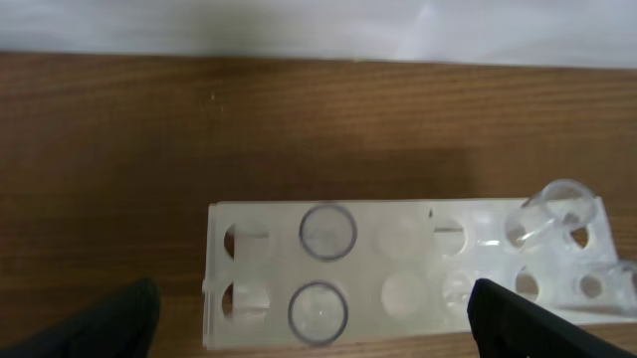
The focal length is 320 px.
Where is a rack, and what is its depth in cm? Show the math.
Location: (378, 268)
Opposite edges: (204, 278), (615, 251)
Size in the image = √((615 - 204)² + (278 - 251)²) = 412 px
Physical size ≈ 18.4 cm
Depth = focal length × physical size / size in the image = 320 × 18.4 / 412 = 14.3 cm
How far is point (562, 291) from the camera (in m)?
0.14
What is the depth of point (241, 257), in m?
0.13
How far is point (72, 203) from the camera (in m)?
0.21
